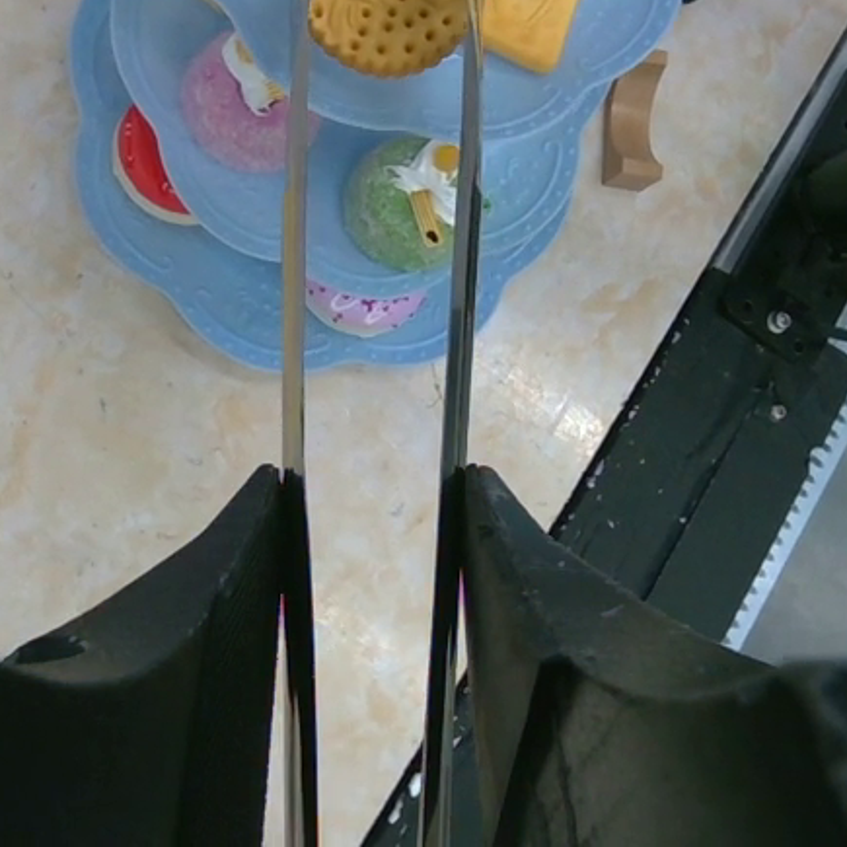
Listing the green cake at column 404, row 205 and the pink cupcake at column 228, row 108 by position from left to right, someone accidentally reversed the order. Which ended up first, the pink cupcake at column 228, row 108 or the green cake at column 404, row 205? the green cake
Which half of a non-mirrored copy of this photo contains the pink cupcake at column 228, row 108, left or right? left
